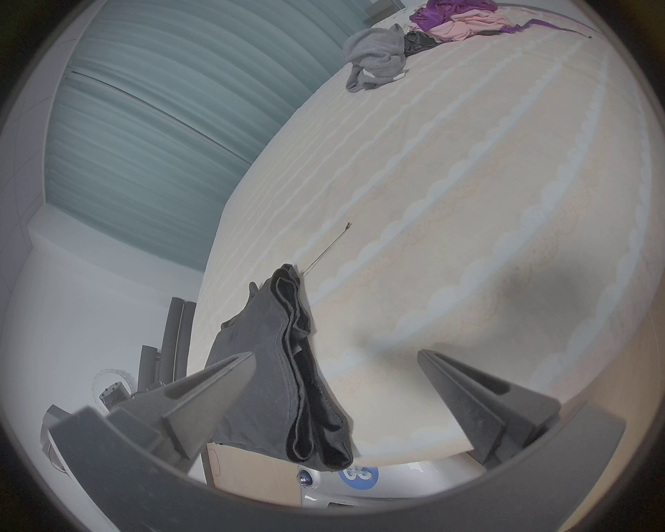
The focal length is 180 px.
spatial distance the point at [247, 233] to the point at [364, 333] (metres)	0.44
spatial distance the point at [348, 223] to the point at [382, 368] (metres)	0.15
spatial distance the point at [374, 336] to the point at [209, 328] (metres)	0.53
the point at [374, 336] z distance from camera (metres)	0.13
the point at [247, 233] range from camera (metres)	0.46
